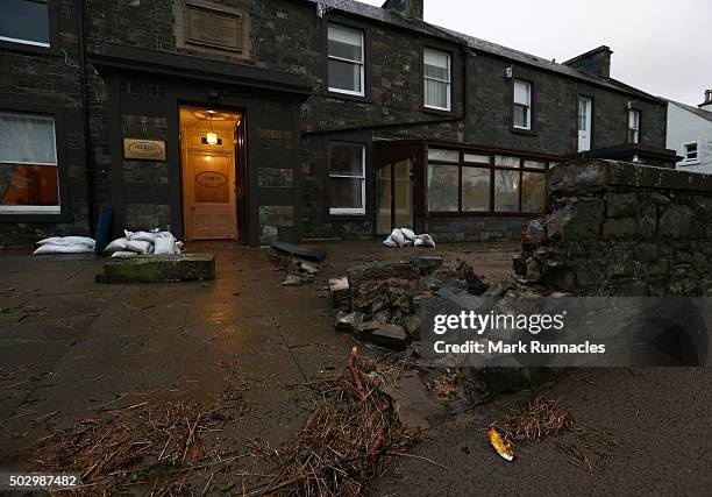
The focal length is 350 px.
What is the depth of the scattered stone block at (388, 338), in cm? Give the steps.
Opposite edges: (371, 331), (408, 342)
Actual size ≈ 30.3 cm
Size in pixels = √((408 − 371)² + (342 − 331)²) = 39 px
Depth = focal length × actual size ÷ size in pixels = 350 × 30.3 ÷ 39 = 271.9 cm
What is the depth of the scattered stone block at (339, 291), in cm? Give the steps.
Opposite edges: (337, 277), (342, 310)
Actual size ≈ 33.4 cm
Size in pixels = √((342 − 337)² + (310 − 277)²) = 33 px
Depth = focal length × actual size ÷ size in pixels = 350 × 33.4 ÷ 33 = 354.2 cm
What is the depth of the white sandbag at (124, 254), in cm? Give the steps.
Opposite edges: (111, 254), (137, 255)
Actual size ≈ 39.4 cm
Size in pixels = √((137 − 111)² + (255 − 254)²) = 26 px
Depth = focal length × actual size ÷ size in pixels = 350 × 39.4 ÷ 26 = 530.4 cm
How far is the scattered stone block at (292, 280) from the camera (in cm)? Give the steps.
Opposite edges: (282, 280), (307, 280)
Actual size ≈ 32.7 cm
Size in pixels = 307 − 282 = 25 px
Depth = focal length × actual size ÷ size in pixels = 350 × 32.7 ÷ 25 = 457.8 cm
